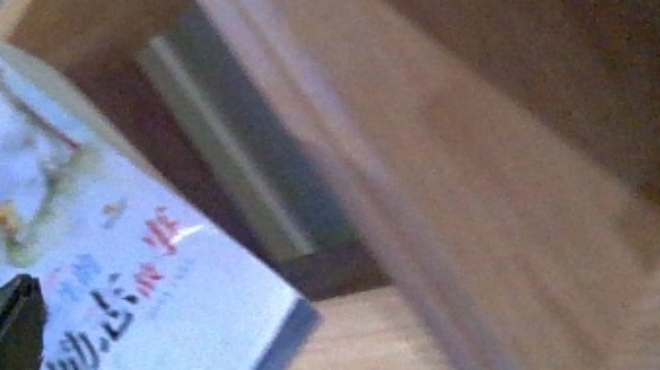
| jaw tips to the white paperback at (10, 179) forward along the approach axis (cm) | 19.6 |
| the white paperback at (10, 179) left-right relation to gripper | left |
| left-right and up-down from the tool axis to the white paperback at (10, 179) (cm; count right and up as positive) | -12.7, -11.1 |
